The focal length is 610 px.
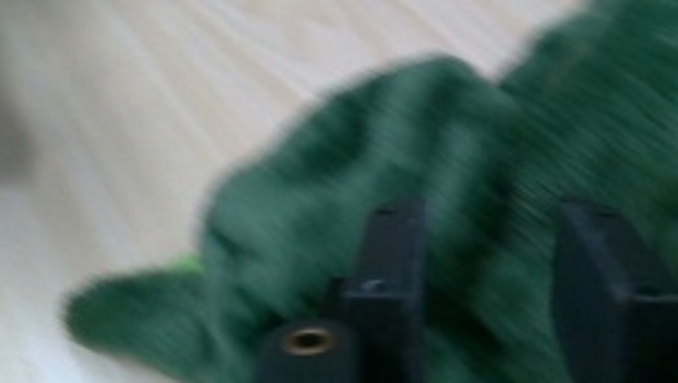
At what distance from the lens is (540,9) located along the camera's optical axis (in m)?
0.251

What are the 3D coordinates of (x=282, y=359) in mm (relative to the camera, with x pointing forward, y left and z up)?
(68, 6, -18)

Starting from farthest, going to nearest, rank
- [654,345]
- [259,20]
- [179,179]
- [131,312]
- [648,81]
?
[259,20]
[179,179]
[131,312]
[648,81]
[654,345]

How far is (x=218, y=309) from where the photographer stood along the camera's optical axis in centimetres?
15.6

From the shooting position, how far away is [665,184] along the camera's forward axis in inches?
5.19

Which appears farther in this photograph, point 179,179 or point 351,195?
point 179,179

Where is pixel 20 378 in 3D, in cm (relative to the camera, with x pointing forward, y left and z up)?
(18.8, 9.1, -5.4)

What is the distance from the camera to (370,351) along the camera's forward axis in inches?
2.87

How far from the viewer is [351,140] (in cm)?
16.9

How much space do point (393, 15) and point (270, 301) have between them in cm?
15.8

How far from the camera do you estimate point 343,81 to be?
0.240m

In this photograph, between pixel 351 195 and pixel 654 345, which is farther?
pixel 351 195

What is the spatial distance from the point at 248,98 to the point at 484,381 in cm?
15.0

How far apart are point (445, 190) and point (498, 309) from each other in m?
0.031

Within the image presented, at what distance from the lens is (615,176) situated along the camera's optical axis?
0.438ft

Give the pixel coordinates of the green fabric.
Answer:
[676, 104]

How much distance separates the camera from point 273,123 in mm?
232

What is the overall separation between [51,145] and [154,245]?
66mm
